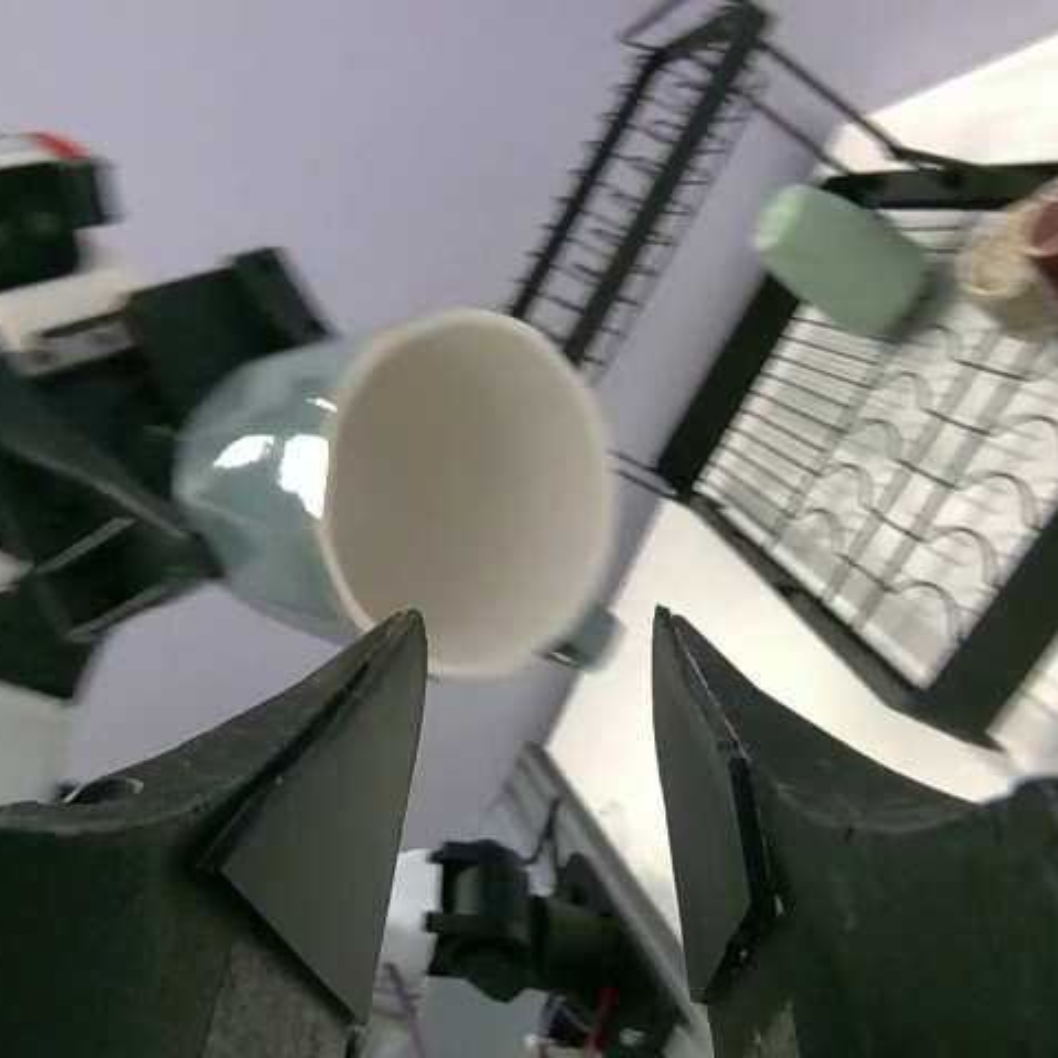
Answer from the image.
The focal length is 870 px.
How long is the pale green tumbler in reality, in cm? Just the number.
12.0
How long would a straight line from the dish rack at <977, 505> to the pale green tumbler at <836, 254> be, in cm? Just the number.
19.6
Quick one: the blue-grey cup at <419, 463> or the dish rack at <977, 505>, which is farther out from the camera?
dish rack
